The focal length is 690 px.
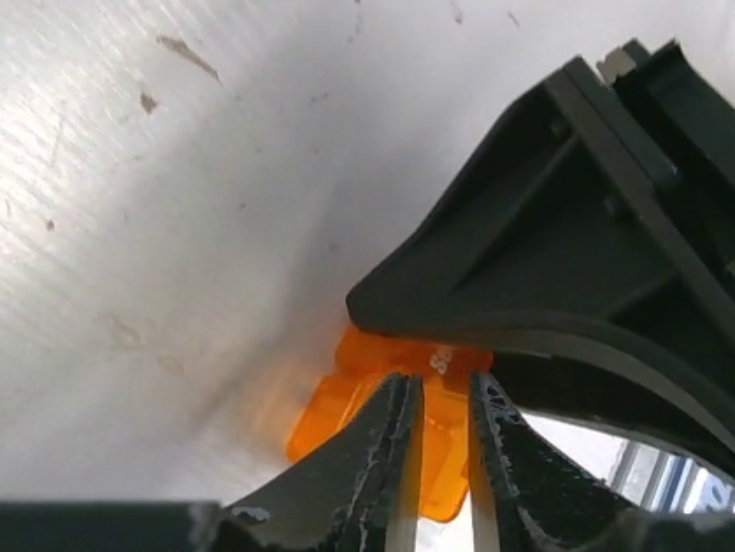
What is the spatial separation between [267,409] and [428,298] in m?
0.053

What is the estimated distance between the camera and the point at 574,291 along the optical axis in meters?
0.136

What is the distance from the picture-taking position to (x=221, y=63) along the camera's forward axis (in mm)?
175

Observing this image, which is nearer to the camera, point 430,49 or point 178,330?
point 178,330

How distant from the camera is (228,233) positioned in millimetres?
176

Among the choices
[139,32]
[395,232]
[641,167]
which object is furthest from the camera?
[395,232]

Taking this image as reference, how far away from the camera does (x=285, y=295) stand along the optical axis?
186 millimetres

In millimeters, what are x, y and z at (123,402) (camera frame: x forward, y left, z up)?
(159, 54, -28)

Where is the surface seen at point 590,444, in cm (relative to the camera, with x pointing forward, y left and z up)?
(27.6, -9.3, -7.0)

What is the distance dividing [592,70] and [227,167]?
90 millimetres

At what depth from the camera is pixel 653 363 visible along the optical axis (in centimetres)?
10.9

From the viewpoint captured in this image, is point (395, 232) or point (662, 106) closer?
point (662, 106)

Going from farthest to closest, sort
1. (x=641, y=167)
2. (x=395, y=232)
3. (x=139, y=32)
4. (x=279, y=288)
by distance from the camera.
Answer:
(x=395, y=232) > (x=279, y=288) > (x=139, y=32) > (x=641, y=167)

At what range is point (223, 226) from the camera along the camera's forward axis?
6.89 inches

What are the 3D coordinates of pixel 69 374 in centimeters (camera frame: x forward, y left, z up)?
(15.2, 6.3, -2.1)

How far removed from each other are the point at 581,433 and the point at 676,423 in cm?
11.7

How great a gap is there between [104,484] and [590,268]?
115 millimetres

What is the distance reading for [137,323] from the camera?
0.161 metres

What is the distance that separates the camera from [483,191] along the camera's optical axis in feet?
0.555

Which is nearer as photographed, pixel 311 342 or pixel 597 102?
pixel 597 102

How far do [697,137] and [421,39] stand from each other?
0.366ft

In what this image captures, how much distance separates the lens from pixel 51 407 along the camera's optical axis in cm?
15.0

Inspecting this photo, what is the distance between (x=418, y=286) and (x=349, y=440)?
0.073 m
